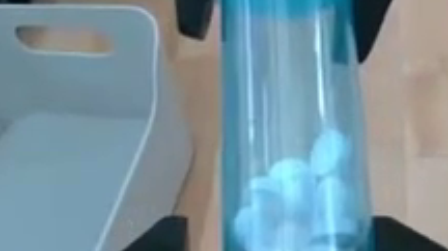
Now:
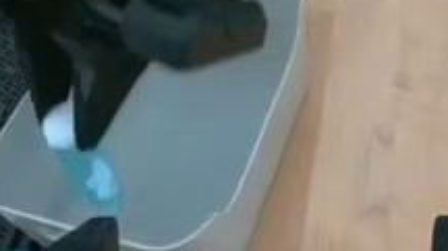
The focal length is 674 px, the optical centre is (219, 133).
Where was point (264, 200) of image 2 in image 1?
out of view
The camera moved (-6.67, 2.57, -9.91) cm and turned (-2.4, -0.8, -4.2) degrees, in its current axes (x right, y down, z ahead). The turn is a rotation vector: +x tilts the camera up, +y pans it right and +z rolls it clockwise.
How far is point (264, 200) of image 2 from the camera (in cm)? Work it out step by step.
In image 1: out of view, so can't triangulate
Estimated depth ≈ 39.6 cm
